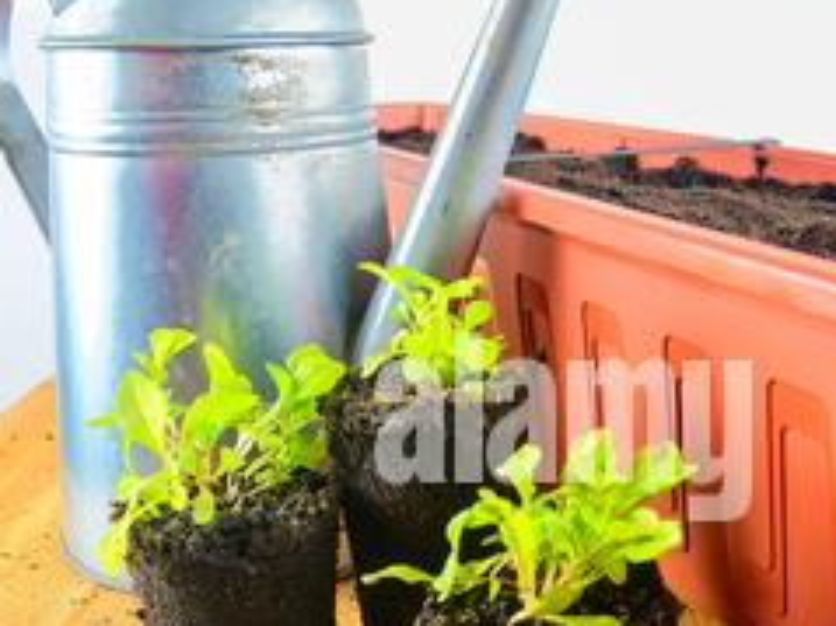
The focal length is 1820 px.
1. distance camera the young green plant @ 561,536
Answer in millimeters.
About 495 millimeters
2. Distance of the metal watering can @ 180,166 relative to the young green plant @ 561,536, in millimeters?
About 211 millimeters
